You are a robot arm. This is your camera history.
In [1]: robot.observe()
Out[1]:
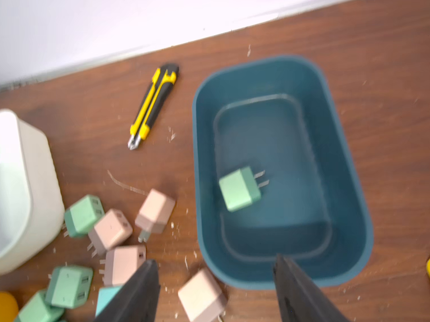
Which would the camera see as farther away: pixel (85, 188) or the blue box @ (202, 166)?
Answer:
Pixel (85, 188).
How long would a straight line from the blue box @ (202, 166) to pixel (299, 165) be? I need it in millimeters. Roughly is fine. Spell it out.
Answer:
One hundred thirty-five millimetres.
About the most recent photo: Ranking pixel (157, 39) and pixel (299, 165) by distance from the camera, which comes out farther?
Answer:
Pixel (157, 39).
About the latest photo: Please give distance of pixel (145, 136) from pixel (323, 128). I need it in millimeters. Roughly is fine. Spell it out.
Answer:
Two hundred seventy-two millimetres.
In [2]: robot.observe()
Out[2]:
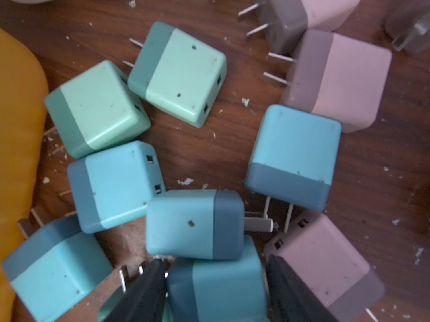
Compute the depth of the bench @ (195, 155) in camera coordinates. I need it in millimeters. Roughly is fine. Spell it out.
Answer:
One hundred thirty-eight millimetres.
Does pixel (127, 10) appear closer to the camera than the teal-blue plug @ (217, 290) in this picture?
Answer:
No.
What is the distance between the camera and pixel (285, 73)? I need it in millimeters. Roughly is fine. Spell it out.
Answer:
One hundred thirty-six millimetres.
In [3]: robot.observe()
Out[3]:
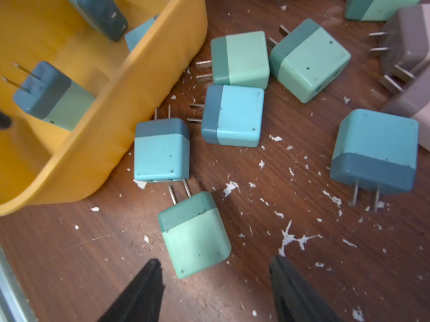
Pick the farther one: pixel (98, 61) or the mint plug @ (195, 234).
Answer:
Pixel (98, 61).
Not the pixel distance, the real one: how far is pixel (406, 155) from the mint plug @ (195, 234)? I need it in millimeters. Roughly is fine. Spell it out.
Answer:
One hundred fifty-one millimetres.
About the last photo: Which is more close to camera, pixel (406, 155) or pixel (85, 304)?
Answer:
Pixel (406, 155).
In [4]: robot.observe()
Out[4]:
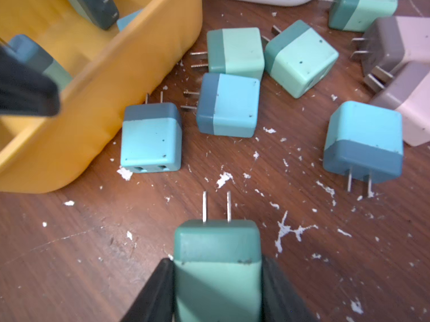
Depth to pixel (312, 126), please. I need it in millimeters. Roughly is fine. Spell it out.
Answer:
One hundred seventy-six millimetres.
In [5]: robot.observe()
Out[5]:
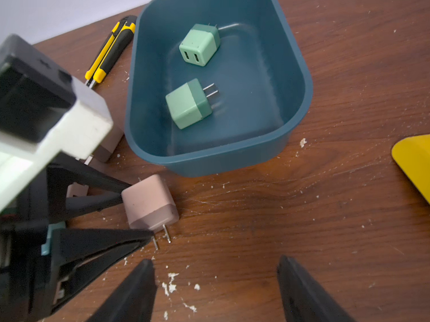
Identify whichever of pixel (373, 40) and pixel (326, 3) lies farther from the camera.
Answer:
Pixel (326, 3).
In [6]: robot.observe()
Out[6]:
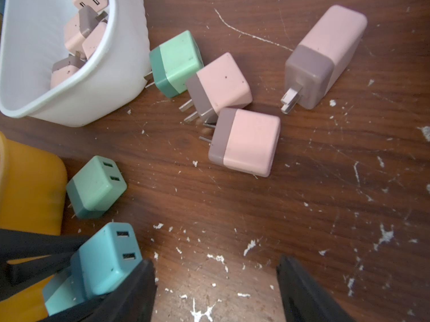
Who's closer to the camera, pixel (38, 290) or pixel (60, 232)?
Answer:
Pixel (38, 290).
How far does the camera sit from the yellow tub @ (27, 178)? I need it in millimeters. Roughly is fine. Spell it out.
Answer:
One hundred eighty-five millimetres.
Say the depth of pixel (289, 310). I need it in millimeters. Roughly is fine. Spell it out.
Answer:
Eighty-seven millimetres.
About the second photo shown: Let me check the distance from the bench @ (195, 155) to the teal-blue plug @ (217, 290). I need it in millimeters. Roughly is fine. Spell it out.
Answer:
Seventy-nine millimetres.
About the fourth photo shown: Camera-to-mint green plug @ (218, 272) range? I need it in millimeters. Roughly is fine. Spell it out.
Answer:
Ninety millimetres.
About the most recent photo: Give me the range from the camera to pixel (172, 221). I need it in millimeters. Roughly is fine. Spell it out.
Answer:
One hundred seventy-nine millimetres.
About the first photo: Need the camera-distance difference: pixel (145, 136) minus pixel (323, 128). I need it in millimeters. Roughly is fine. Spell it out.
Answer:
Ninety-four millimetres.
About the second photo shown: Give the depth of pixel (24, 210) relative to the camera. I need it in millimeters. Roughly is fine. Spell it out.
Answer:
One hundred twenty-seven millimetres.
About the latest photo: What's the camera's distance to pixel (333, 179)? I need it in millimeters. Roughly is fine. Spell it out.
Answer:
One hundred forty-four millimetres.
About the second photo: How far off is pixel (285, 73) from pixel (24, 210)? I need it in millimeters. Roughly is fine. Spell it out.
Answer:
Two hundred one millimetres.
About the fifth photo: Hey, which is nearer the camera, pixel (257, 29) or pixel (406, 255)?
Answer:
Pixel (406, 255).
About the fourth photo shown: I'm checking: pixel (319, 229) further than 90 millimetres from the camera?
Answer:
Yes.
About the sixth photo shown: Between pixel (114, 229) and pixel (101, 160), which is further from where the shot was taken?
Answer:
Pixel (101, 160).
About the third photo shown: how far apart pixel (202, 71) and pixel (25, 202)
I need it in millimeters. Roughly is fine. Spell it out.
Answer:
One hundred seventy-three millimetres.
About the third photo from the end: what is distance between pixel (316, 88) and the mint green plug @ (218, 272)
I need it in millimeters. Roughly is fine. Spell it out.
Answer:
One hundred seventy-nine millimetres.
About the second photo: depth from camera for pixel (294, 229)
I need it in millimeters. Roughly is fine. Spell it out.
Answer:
One hundred sixteen millimetres.
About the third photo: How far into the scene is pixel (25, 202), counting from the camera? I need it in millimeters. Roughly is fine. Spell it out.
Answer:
One hundred fourteen millimetres.
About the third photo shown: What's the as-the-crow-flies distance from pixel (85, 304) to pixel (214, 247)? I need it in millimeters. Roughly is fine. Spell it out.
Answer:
One hundred thirty millimetres.
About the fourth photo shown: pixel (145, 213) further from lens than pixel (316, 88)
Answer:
No.
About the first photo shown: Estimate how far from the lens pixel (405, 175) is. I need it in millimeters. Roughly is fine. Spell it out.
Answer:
Two hundred forty-seven millimetres.
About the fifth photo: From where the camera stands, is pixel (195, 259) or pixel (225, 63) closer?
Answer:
Pixel (195, 259).
